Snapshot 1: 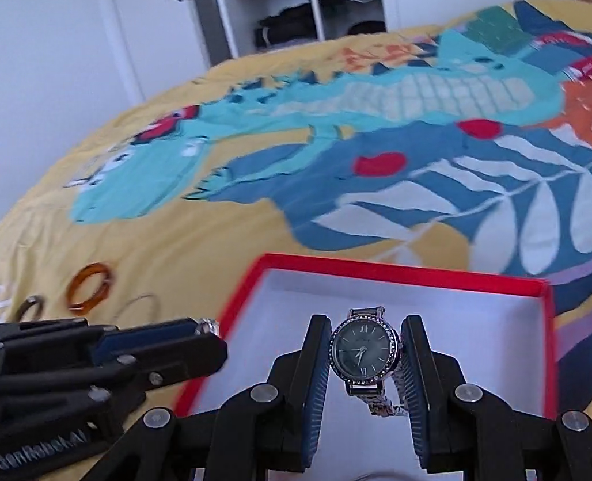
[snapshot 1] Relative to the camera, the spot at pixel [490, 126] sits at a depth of 38.4 centimeters.
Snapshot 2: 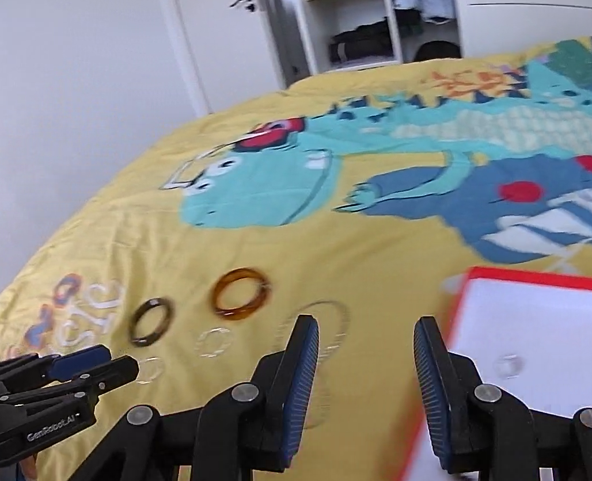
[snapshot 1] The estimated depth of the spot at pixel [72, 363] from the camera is 14.0 centimeters.
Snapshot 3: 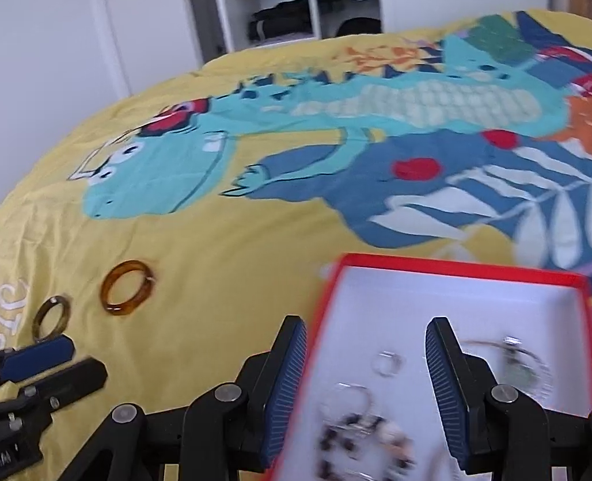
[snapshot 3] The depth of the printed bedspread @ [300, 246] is 36.0 centimeters.
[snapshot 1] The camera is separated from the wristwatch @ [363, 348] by 10.5 centimeters.
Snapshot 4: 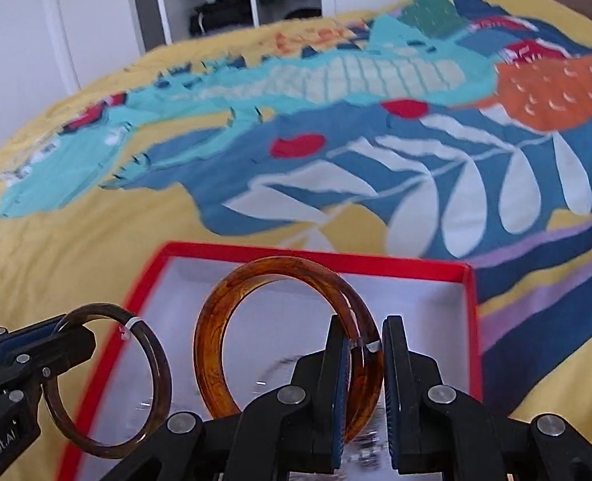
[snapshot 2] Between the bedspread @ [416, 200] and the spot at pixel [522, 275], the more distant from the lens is the bedspread @ [416, 200].
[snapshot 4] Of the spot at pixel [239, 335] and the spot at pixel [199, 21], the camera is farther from the spot at pixel [199, 21].
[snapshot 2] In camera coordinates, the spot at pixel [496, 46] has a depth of 113.0 centimeters.
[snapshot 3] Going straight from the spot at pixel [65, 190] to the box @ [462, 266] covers 75.7 centimeters.
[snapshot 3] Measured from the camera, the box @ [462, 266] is 25.4 centimeters away.
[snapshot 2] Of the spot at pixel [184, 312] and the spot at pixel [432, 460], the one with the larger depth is the spot at pixel [184, 312].
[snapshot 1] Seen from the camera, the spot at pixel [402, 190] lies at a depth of 32.0 centimeters.
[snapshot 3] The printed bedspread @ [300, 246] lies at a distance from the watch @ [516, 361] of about 22.9 centimeters.
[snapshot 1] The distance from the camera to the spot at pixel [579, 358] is 15.0 centimeters.
